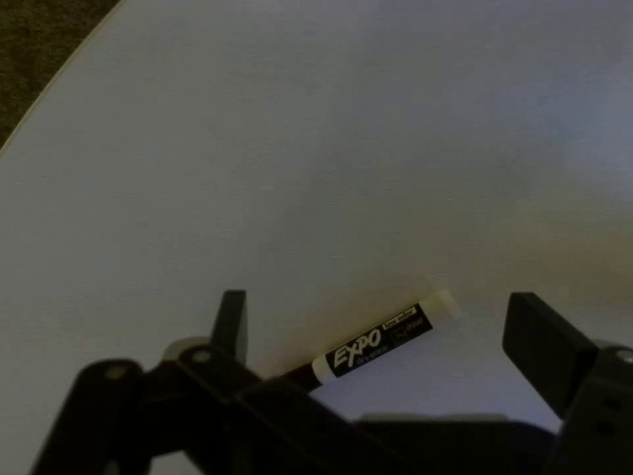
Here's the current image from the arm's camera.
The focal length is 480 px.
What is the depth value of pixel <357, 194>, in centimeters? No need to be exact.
~28 cm.

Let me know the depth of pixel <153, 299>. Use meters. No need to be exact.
~0.30 m.

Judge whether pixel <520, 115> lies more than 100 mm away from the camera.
Yes.

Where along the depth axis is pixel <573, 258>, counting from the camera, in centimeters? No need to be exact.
~29 cm.

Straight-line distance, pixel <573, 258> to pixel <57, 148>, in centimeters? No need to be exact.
~31 cm.

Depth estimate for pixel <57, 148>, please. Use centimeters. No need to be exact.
~28 cm.

